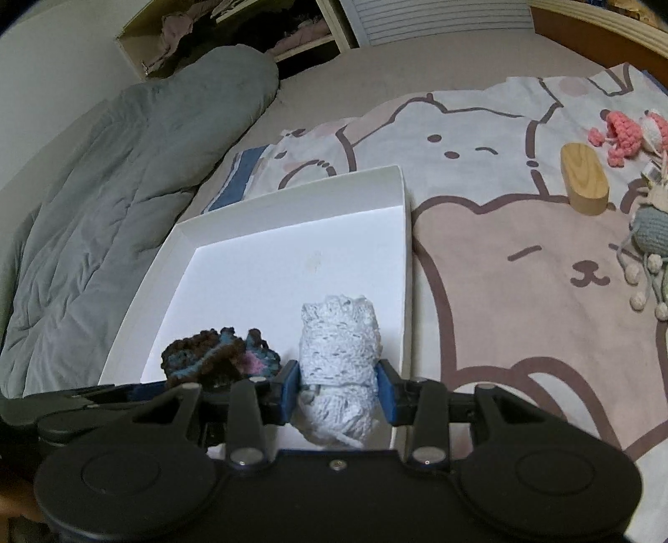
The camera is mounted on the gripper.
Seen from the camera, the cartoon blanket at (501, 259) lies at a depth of 22.9 centimetres.
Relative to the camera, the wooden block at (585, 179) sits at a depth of 21.2 centimetres.
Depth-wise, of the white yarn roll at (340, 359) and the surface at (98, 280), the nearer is the white yarn roll at (340, 359).
